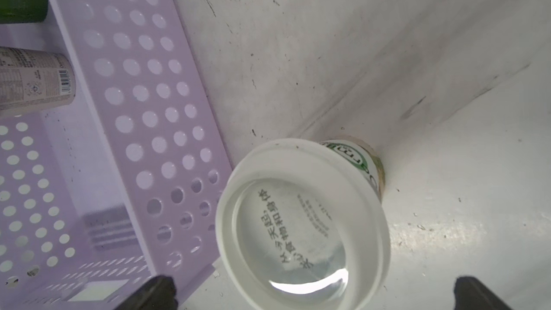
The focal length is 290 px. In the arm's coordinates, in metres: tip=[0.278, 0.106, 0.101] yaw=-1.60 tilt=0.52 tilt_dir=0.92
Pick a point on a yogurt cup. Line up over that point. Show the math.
Yogurt cup: at (302, 233)
Spot straight below the gripper: (336, 259)
Gap right in the image ≈ -0.014 m
Gap up in the image ≈ 0.007 m
Image right, in the arm's axes = (cos(yaw), sin(yaw)) = (cos(-1.60), sin(-1.60)) = (-0.029, -1.000)
Image up, in the arm's axes = (-sin(yaw), cos(yaw)) = (1.000, -0.029)
Move = gap right × image right + gap up × image up = -0.014 × (-0.029, -1.000) + 0.007 × (1.000, -0.029) = (0.007, 0.014) m
New position = tip + move = (0.278, 0.106) + (0.007, 0.014) = (0.285, 0.120) m
Distance to move = √(0.007² + 0.014²) = 0.016 m
Lined up before the move (within 0.02 m)? 0.016 < 0.02, so yes
